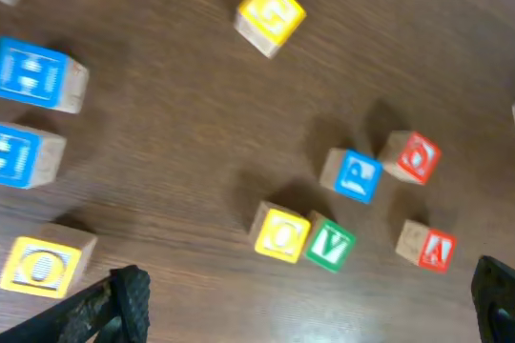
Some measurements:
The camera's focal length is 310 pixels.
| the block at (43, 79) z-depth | 16.2 cm. |
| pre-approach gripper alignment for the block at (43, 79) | 13.6 cm to the left; 4.5 cm up. |
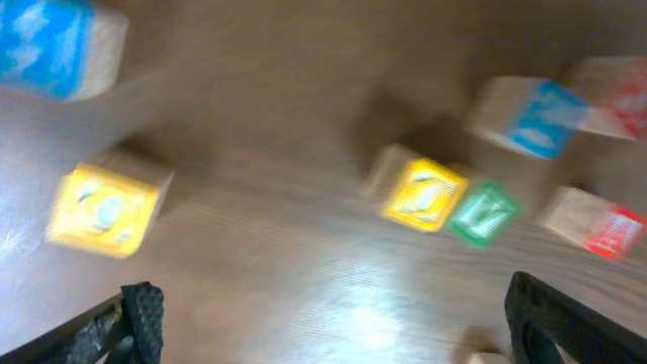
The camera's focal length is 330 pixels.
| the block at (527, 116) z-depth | 15.1 cm. |
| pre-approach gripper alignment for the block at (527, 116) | 9.5 cm to the right; 3.3 cm up. |
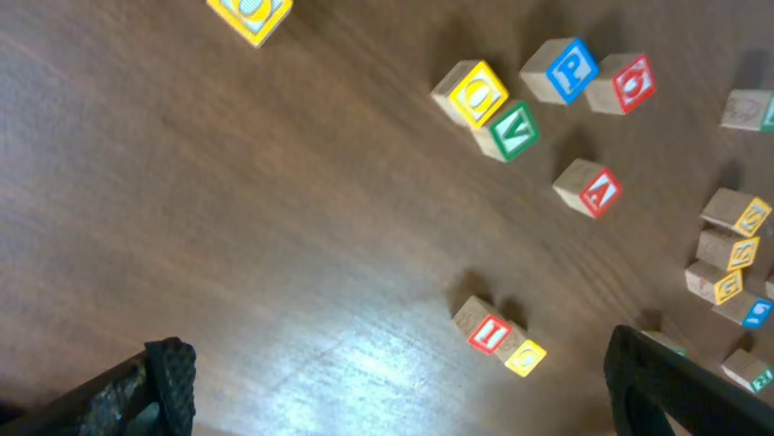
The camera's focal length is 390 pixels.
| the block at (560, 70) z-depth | 25.0 cm. |
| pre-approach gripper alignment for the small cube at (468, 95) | 5.0 cm to the right; 3.4 cm up. |
